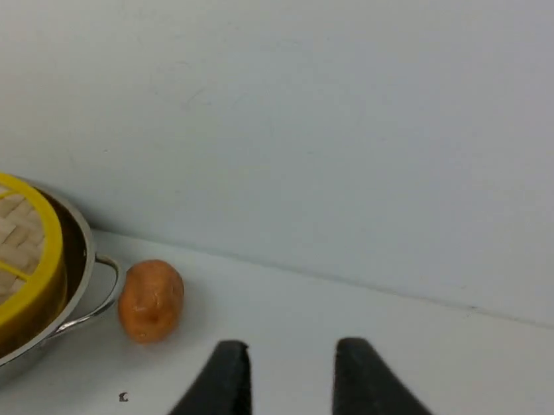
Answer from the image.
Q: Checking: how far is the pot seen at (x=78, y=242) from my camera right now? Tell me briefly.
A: The depth is 58 cm.
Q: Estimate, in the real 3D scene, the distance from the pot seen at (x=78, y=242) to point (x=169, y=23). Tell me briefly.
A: Roughly 23 cm.
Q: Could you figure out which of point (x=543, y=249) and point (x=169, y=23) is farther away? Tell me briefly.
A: Point (x=543, y=249) is farther.
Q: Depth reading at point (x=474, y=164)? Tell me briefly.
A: Somewhere near 55 cm.
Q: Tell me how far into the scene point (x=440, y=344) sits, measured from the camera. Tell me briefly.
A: Estimated at 63 cm.
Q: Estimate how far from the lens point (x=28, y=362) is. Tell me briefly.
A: Close to 52 cm.
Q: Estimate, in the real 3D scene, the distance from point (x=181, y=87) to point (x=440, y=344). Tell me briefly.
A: approx 37 cm
